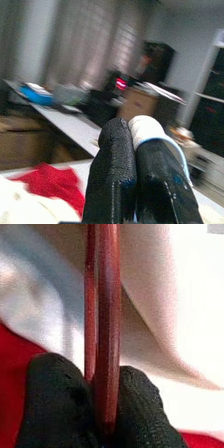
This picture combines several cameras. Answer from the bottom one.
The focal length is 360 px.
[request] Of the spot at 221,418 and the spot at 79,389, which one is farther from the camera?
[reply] spot at 221,418
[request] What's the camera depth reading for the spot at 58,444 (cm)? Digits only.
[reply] 6.1
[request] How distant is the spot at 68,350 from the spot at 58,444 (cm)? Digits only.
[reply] 8.9
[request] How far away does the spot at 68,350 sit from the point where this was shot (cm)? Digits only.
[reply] 14.9
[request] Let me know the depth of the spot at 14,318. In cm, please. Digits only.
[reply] 13.6
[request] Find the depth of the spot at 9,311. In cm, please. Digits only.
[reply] 13.5
